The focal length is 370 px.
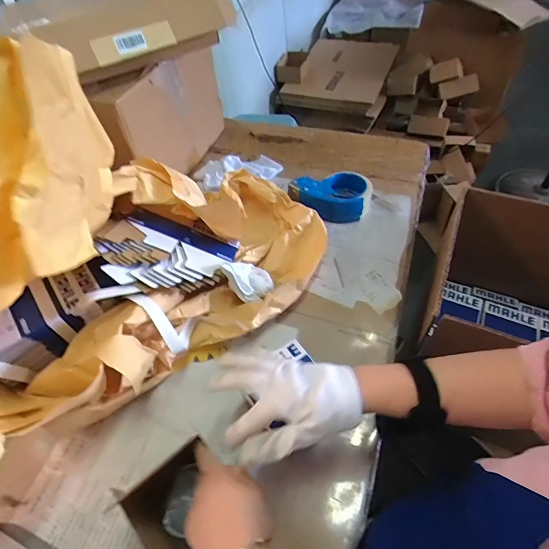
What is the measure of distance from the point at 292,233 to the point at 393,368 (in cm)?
36.9

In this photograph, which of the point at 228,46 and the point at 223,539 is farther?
the point at 228,46

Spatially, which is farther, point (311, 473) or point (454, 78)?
point (454, 78)

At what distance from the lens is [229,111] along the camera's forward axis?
1600 mm

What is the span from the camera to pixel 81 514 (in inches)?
19.13

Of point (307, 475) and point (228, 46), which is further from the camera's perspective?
point (228, 46)

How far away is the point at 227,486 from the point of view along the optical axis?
1.179 ft

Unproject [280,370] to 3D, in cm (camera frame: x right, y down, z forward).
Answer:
(0.7, 10.4, 40.1)

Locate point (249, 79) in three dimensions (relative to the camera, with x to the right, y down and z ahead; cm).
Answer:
(-10.0, -77.0, 146.5)

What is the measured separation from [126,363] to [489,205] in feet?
2.24

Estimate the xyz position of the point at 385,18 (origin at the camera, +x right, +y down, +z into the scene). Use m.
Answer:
(0.563, -1.297, 1.879)

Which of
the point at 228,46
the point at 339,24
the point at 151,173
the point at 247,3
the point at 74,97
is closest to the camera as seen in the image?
the point at 74,97

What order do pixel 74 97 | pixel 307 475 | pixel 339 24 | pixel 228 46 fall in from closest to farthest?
1. pixel 74 97
2. pixel 307 475
3. pixel 228 46
4. pixel 339 24

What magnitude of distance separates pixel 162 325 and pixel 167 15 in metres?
0.59

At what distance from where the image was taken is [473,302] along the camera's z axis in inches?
29.70

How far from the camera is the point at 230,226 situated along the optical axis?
1.980 feet

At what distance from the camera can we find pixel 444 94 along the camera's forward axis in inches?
73.09

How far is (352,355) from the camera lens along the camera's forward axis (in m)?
0.59

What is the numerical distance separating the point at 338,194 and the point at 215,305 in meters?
0.32

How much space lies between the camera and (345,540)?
0.45m

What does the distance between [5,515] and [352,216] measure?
711 millimetres

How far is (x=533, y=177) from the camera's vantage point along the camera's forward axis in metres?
1.93

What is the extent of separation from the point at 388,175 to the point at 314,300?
14.48 inches
